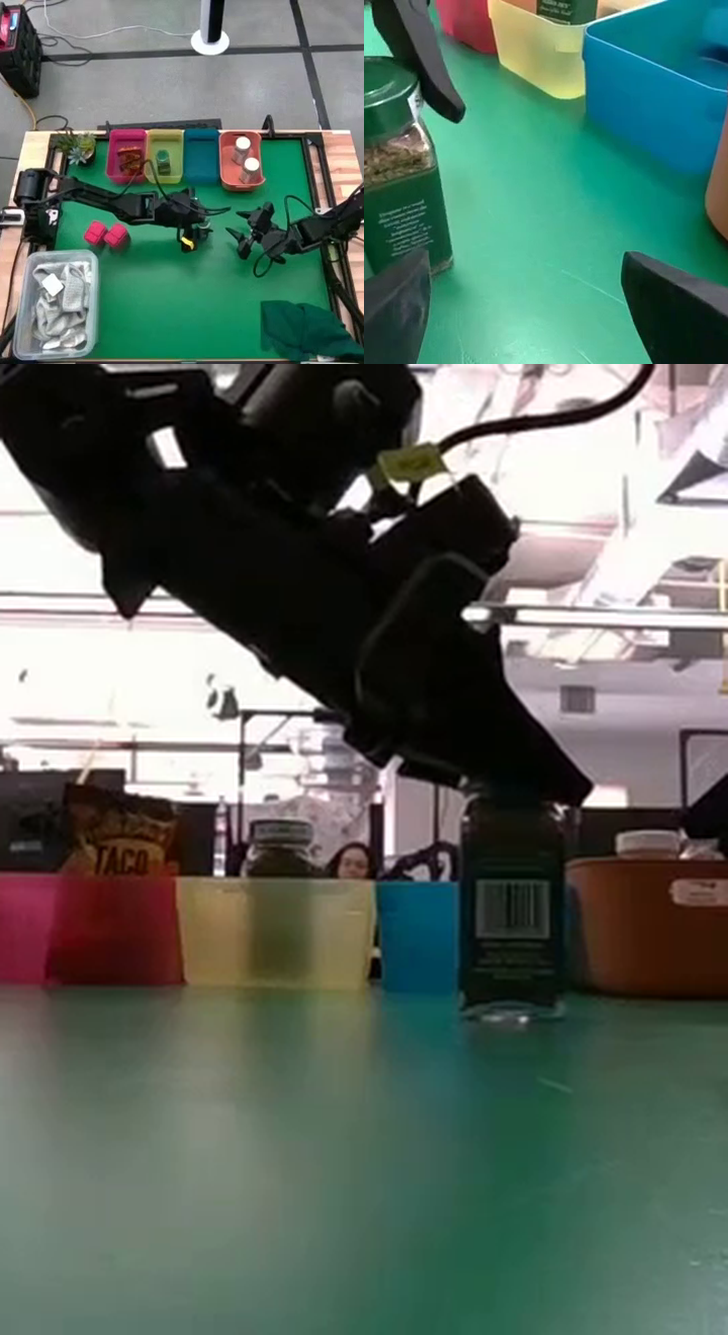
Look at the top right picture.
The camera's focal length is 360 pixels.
<question>find the forward offset of the green round jar near 384,167 from the fingertips along the tool axis
Don't use digits.</question>
<answer>Thirty-seven millimetres</answer>
<question>Which way should I jog the tool to line it up with the green round jar near 384,167, left or right?</question>
<answer>Left</answer>
